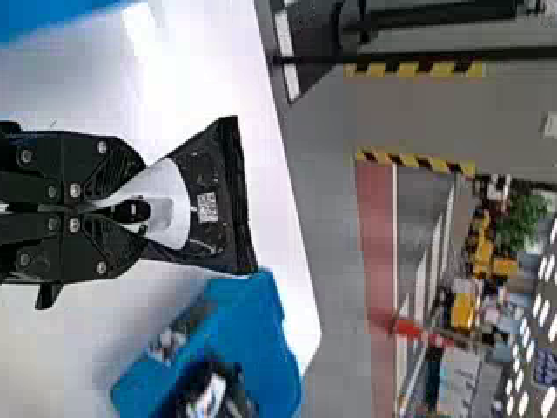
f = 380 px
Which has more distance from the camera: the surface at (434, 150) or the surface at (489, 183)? The surface at (489, 183) lies farther out.
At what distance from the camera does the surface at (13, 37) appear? Looks like 0.20 m.
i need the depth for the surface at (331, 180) Maybe 2.55 m.
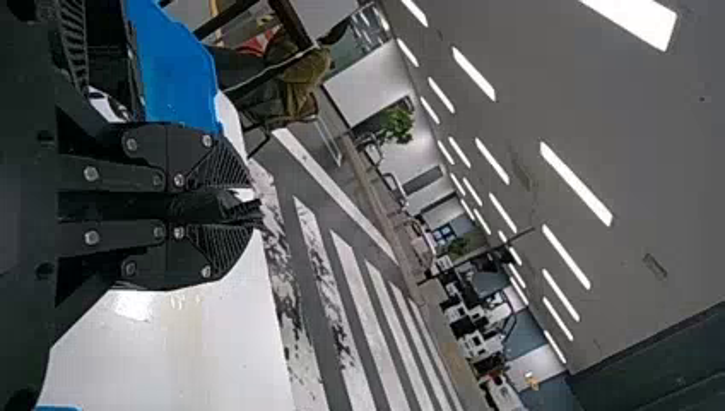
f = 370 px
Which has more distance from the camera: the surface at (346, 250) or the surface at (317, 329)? The surface at (346, 250) lies farther out.
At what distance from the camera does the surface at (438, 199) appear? Looks like 8.39 m.
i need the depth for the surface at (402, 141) Maybe 8.06 m.
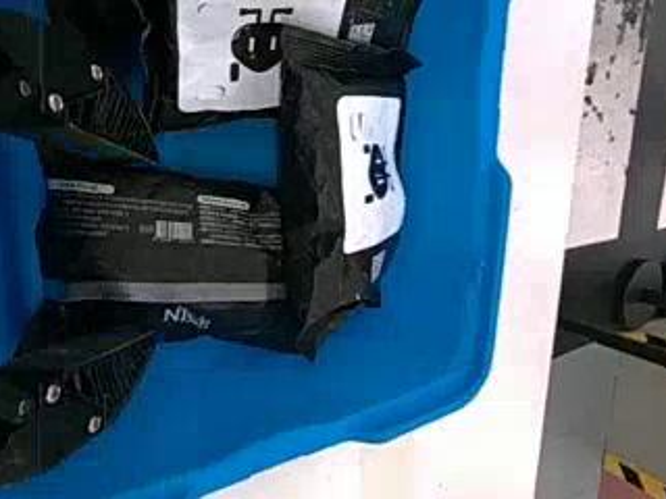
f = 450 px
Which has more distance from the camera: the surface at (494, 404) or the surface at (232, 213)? The surface at (494, 404) lies farther out.
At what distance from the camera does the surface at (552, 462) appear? Looks like 2.03 m.
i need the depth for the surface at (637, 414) Maybe 2.10 m.
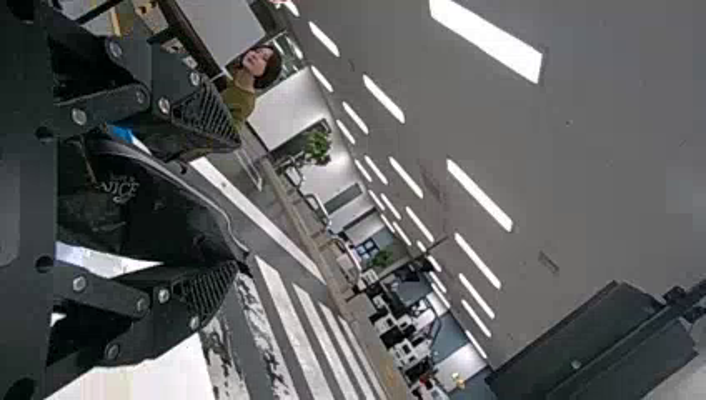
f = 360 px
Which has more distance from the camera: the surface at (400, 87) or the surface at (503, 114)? The surface at (400, 87) lies farther out.
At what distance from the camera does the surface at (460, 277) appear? Looks like 8.05 m.
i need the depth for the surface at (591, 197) Maybe 2.88 m.
